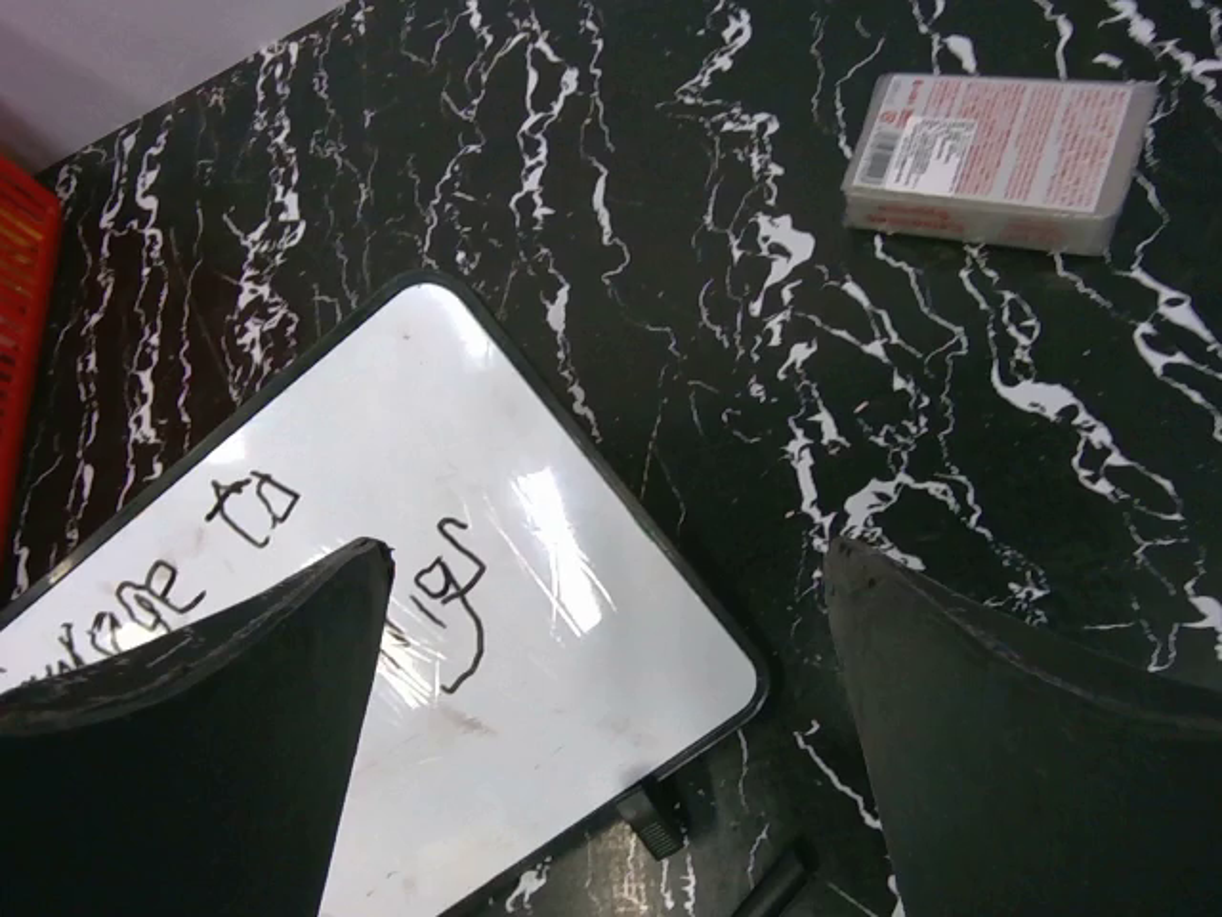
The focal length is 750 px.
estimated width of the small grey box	2.9 inches
